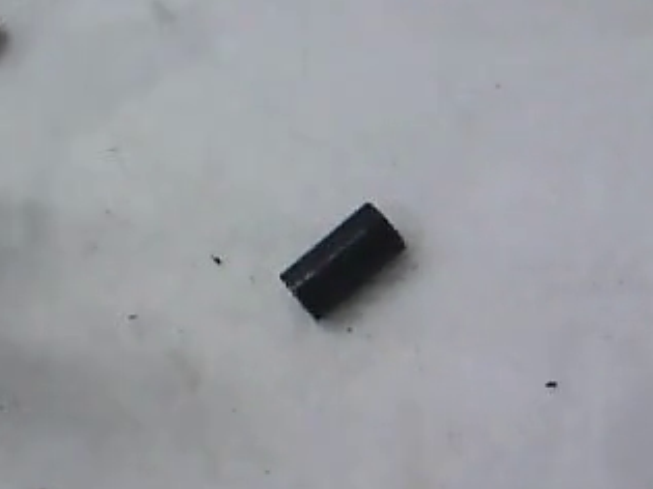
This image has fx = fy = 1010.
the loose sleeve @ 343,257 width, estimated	1.8 cm
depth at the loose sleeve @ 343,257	28.0 cm
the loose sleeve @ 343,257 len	3.3 cm
